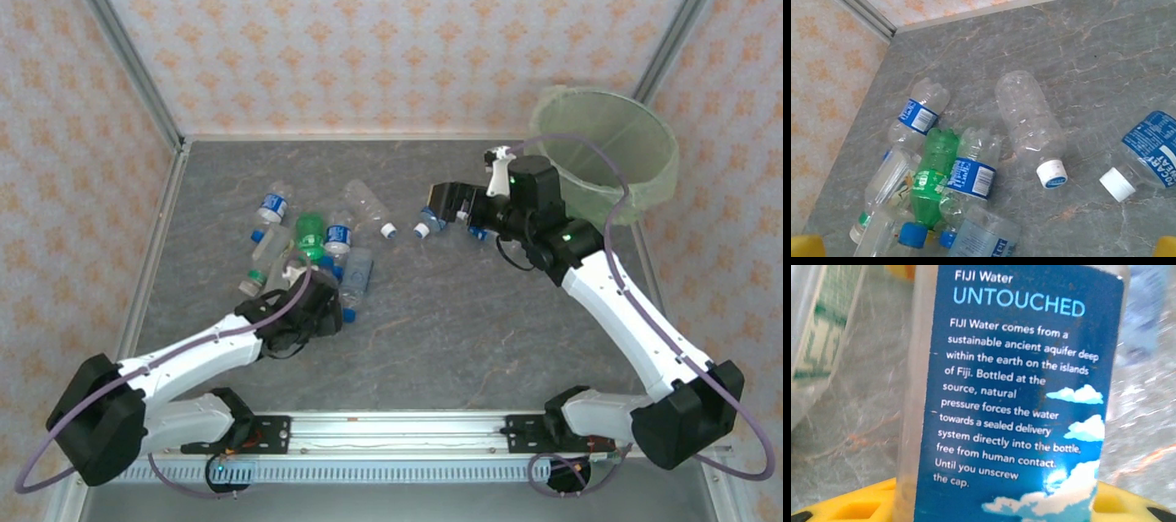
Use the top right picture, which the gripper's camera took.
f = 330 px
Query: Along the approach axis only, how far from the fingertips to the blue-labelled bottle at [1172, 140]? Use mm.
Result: 187
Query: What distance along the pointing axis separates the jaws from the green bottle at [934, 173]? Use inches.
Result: 12
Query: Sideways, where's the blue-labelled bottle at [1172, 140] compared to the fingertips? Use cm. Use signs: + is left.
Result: -16
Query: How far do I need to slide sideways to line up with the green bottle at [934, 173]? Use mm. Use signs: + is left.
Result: +74
